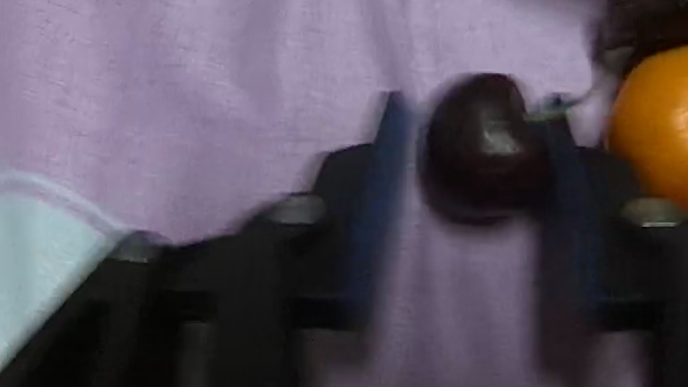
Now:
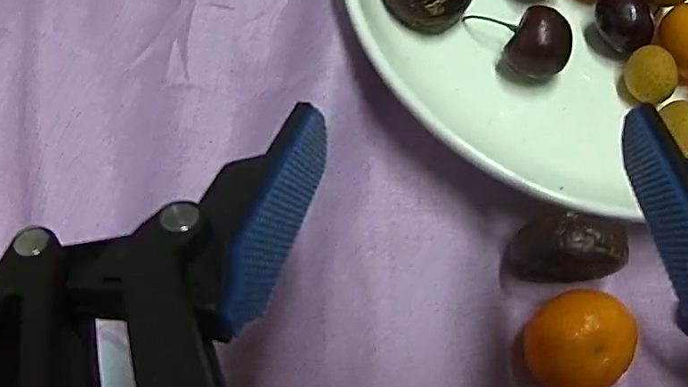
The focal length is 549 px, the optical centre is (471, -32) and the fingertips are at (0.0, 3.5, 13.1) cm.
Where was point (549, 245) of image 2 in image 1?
out of view
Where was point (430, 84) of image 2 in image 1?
out of view
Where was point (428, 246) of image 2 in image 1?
[487, 35]
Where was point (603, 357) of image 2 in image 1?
out of view
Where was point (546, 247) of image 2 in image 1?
[655, 1]
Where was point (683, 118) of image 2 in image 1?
out of view
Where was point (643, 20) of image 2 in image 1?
out of view
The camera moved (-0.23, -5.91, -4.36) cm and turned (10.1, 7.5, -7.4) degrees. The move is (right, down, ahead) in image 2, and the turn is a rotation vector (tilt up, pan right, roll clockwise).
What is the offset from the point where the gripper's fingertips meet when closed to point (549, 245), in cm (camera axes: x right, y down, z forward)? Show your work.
In image 1: out of view, so can't triangulate
Depth by eye ~ 16.0 cm
Right of the camera ~ 2.5 cm
Down from the camera ~ 9.0 cm
Offset = (right, down, depth) - fingertips = (2.5, 9.0, 16.0) - (0.0, 3.5, 13.1) = (2.5, 5.5, 2.9) cm
Between the fingers? no
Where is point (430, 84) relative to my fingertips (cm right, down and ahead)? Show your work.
In image 1: out of view, so can't triangulate
Depth by eye ~ 21.5 cm
Right of the camera = (x - centre x) * depth / focal length = (430 - 471) * 21.5 / 549 = -1.6 cm
Down from the camera = (y - centre y) * depth / focal length = (84 - (-32)) * 21.5 / 549 = 4.5 cm
Offset = (right, down, depth) - fingertips = (-1.6, 4.5, 21.5) - (0.0, 3.5, 13.1) = (-1.6, 1.0, 8.4) cm
Between the fingers? no
